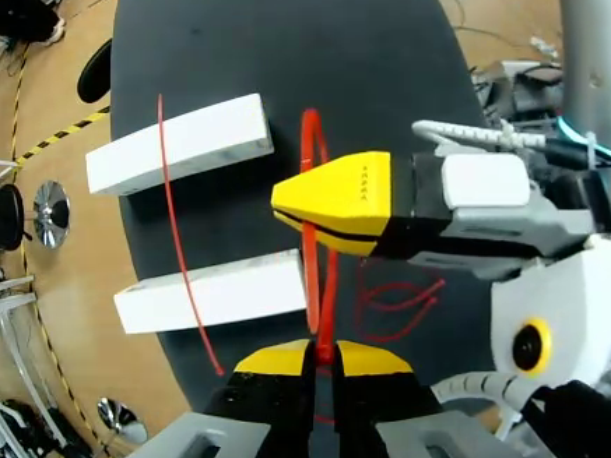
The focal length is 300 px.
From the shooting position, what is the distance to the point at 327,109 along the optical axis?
455mm

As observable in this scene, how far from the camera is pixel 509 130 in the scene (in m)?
0.145

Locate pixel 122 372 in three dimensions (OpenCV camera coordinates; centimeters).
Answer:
(-105.2, 81.7, 130.4)

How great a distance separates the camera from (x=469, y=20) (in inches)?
46.80

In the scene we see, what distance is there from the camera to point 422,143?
0.460 metres

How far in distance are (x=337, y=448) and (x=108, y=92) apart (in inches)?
69.11

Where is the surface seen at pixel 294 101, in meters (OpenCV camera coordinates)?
(-0.021, -0.209, 0.454)

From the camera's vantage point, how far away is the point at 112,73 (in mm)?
440

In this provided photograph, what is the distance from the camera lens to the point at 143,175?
0.361m

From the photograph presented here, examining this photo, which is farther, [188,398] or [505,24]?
[505,24]

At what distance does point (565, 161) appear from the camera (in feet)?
0.375

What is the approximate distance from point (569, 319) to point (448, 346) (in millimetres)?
481

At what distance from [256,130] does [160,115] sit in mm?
140

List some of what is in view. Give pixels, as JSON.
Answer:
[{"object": "red tape", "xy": [315, 310]}]

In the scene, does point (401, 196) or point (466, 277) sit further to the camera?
point (466, 277)

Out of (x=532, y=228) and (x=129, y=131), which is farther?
(x=129, y=131)

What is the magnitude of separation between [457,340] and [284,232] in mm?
385

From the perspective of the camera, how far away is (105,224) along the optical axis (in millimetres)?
1241
